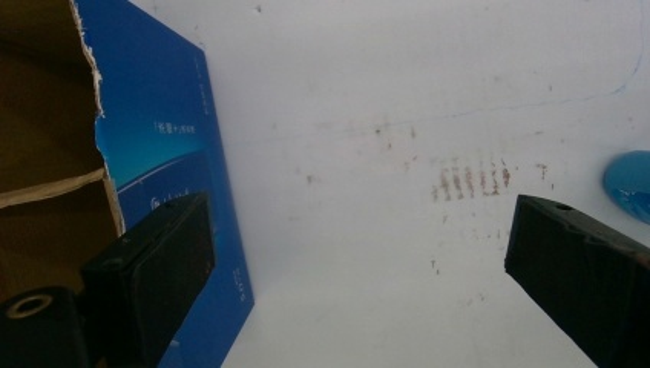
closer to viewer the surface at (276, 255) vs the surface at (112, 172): The surface at (112, 172).
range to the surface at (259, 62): 0.30 metres.
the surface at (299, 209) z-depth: 0.32 metres.
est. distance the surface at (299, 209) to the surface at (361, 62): 0.14 metres.
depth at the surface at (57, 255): 0.23 metres.
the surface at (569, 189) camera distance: 0.30 metres.
